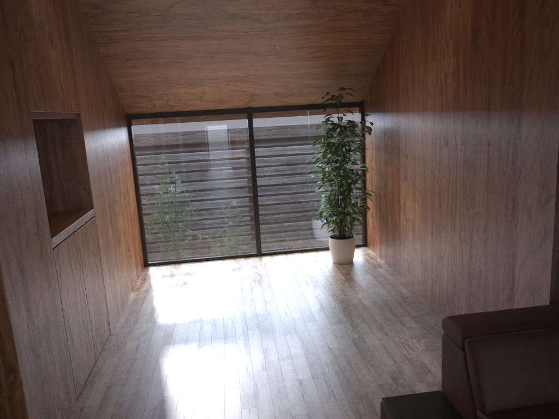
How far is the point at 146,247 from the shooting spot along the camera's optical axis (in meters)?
5.01

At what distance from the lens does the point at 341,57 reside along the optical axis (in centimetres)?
427

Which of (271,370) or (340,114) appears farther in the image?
(340,114)

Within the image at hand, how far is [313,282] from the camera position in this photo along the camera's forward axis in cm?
429

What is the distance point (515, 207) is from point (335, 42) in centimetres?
224

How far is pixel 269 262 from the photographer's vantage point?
492 centimetres

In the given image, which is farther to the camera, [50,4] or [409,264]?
[409,264]

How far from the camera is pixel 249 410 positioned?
248cm

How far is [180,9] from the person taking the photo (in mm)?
3521

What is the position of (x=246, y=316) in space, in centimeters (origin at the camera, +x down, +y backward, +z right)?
(78, -363, -31)

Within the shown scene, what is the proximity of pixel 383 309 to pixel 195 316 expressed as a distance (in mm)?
1427

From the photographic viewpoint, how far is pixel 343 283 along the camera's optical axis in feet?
13.8

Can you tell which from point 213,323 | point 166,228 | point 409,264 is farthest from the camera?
point 166,228

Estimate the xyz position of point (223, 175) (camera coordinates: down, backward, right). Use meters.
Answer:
(-0.38, -4.98, -0.66)

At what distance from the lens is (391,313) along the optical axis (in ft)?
11.6

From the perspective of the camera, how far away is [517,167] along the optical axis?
2458 mm

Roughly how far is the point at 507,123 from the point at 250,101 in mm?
2781

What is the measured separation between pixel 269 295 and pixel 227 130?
182cm

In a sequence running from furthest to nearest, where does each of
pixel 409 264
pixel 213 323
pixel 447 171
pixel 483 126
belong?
pixel 409 264 > pixel 213 323 > pixel 447 171 > pixel 483 126

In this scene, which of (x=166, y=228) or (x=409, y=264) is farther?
(x=166, y=228)

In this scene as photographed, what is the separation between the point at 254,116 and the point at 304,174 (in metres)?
0.80

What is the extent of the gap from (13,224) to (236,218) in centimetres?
309

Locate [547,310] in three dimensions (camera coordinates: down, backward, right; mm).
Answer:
(434, -2147, 1152)
